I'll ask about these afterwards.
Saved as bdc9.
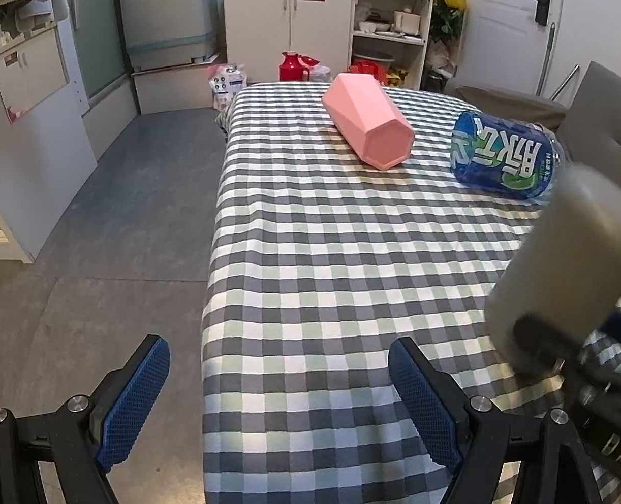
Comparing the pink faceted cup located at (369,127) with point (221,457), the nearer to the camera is point (221,457).
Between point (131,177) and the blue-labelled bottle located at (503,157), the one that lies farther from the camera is point (131,177).
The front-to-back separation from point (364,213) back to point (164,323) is 0.48 meters.
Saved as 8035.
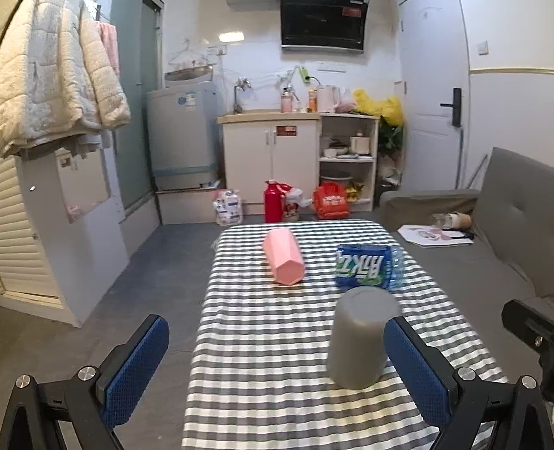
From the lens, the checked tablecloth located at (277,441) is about 0.19 meters away.
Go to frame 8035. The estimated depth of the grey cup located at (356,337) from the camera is 0.22 meters.
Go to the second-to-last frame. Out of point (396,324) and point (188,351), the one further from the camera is point (188,351).
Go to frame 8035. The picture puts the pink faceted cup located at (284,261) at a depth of 0.41 meters.
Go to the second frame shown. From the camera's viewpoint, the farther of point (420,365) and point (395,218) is point (395,218).
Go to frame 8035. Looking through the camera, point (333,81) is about 2.08 meters away.
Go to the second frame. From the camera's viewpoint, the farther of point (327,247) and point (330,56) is point (330,56).
